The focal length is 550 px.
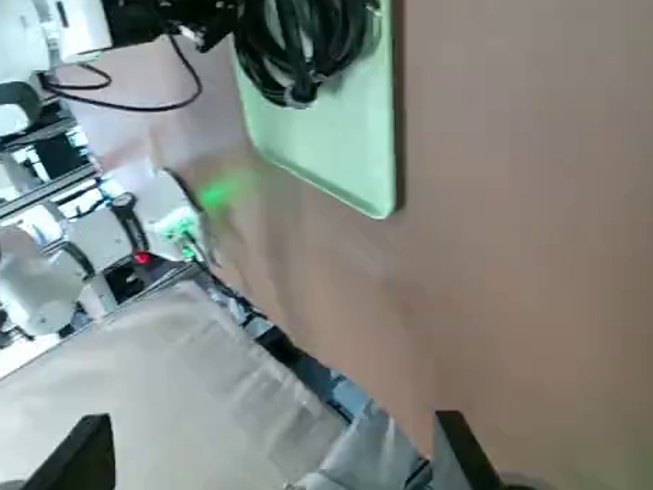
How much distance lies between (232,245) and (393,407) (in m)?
0.44

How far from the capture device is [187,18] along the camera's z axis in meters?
0.49

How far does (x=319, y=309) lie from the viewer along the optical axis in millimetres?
901

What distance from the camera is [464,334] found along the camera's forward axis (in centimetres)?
62.5

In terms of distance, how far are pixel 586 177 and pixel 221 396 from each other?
5.125 ft

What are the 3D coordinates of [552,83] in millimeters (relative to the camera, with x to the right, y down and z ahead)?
(159, -114, 383)

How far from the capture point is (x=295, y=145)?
27.10 inches

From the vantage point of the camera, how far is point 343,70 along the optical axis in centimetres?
54.3

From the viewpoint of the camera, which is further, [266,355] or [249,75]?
[266,355]

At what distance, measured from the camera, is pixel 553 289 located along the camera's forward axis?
0.48 meters

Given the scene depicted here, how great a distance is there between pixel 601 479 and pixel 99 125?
4.384 ft

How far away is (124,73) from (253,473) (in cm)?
116.2

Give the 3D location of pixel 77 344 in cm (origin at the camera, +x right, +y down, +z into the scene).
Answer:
(-87.6, 35.1, 189.5)

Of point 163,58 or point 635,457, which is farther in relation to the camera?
point 163,58

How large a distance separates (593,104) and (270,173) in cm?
49.5

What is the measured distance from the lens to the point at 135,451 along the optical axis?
5.370 ft

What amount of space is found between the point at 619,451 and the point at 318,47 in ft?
1.56

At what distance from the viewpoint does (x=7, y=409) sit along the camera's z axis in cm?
171.9

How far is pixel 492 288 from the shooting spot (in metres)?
0.55

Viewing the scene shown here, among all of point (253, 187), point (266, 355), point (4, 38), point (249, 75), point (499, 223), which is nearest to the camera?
point (4, 38)

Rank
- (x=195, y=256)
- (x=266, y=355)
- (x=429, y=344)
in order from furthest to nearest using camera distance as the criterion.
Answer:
(x=266, y=355) > (x=195, y=256) > (x=429, y=344)

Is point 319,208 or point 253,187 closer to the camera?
point 319,208

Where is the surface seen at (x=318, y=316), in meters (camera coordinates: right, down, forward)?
(-0.015, 0.119, 0.920)
